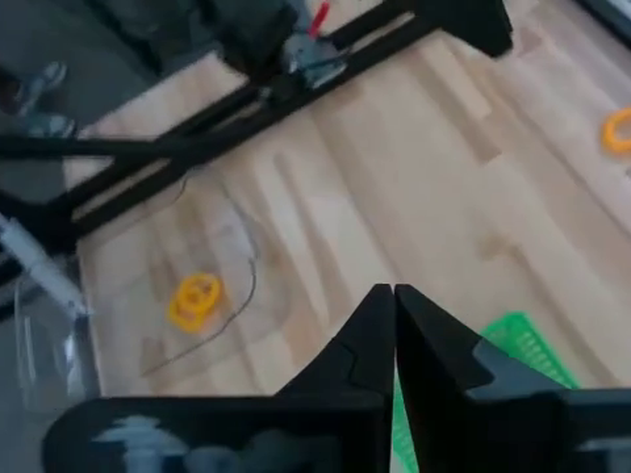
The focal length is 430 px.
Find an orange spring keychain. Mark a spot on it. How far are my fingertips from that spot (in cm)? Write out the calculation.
Where the fingertips would meet: at (400, 307), depth ≈ 10.9 cm
Orange spring keychain: at (199, 294), depth ≈ 49.8 cm
Forward = object depth - fingertip depth = 49.8 - 10.9 = 38.9 cm
Right of the fingertips ≈ -19.6 cm
Down from the fingertips ≈ 5.2 cm
Straight-line distance = √(forward² + right² + down²) = √(38.9² + (-19.6)² + 5.2²) = 43.9 cm
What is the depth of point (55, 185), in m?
0.586
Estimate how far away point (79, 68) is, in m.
1.980
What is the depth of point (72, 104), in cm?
190.6
